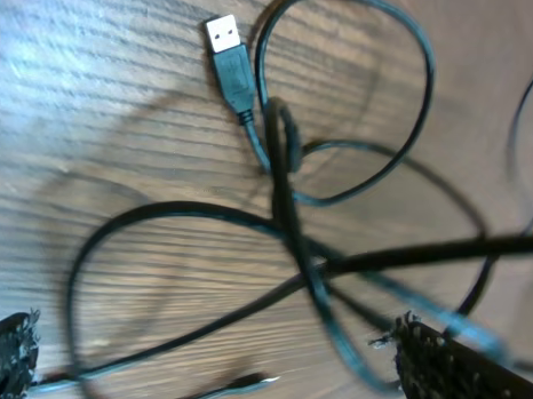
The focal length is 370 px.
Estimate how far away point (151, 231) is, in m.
0.177
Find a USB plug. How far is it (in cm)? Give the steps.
Pixel: (232, 65)
Edge pixels: (216, 74), (250, 66)
Apparent span = sqrt((250 - 216)**2 + (74 - 66)**2) = 35 px
True span ~ 1.6 cm
Depth = focal length * true span / apparent span = 370 * 1.6 / 35 = 16.9 cm
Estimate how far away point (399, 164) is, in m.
0.293
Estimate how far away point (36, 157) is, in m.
0.137
